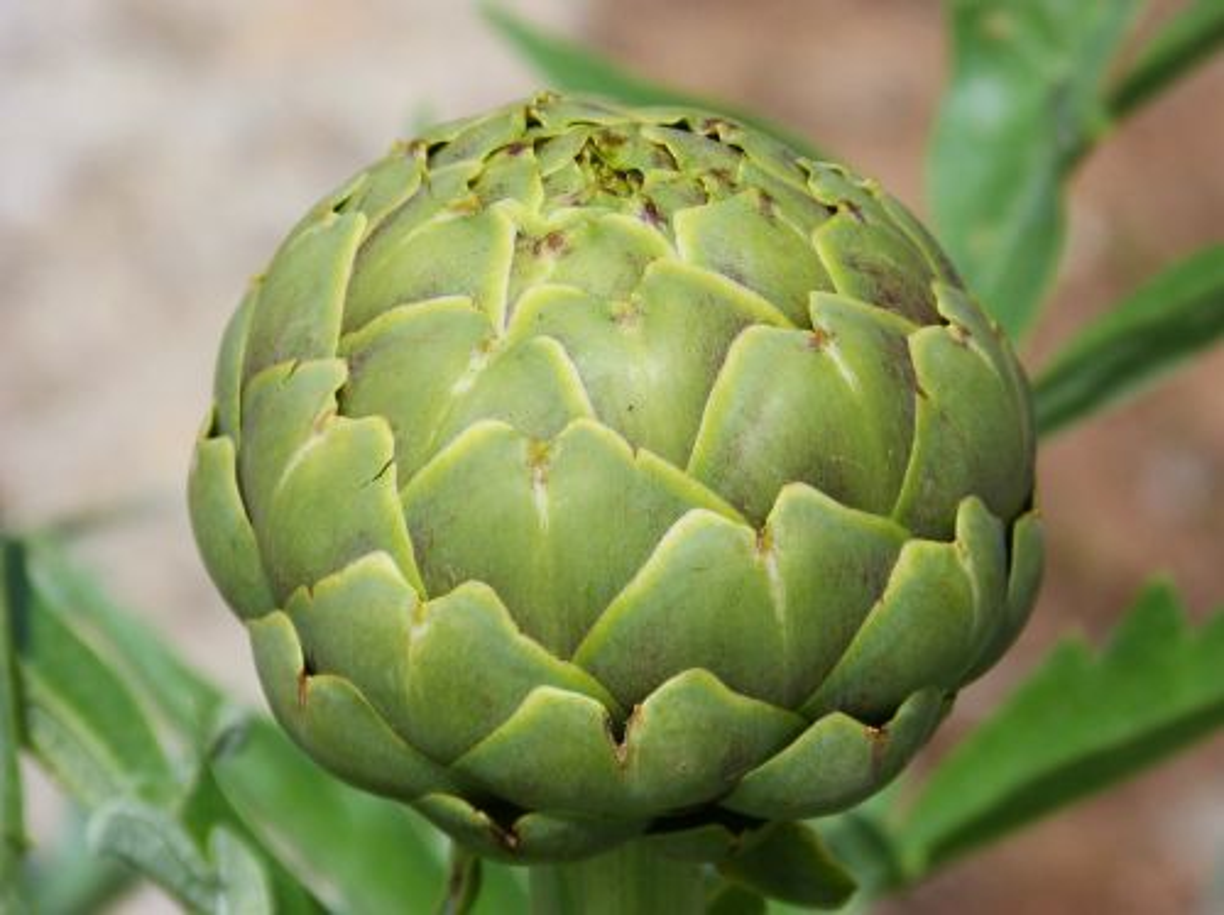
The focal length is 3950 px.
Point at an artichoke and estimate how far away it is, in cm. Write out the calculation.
Location: (615, 483)
Edge pixels: (197, 453), (1034, 512)
Size in pixels = sqrt((1034 - 197)^2 + (512 - 453)^2) = 839 px
True size: about 10.3 cm
Distance = focal length * true size / size in pixels = 3950 * 10.3 / 839 = 48.5 cm
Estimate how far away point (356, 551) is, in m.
0.48
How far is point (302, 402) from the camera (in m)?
0.49
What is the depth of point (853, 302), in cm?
48.9
